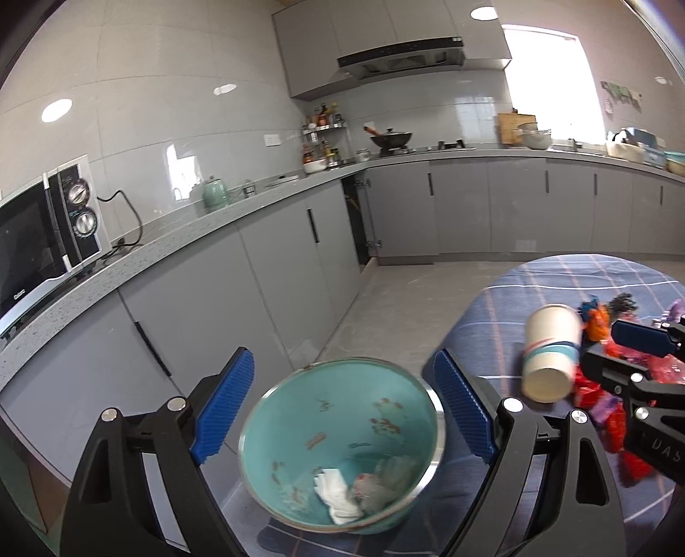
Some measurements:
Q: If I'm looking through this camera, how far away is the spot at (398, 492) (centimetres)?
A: 27.0 cm.
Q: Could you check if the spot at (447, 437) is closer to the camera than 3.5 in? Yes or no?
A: No.
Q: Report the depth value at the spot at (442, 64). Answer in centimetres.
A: 147.7 cm.
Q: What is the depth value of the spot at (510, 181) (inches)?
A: 54.3 in.
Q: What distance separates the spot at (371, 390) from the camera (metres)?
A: 0.347 m.
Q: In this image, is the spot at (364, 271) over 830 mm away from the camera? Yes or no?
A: Yes.
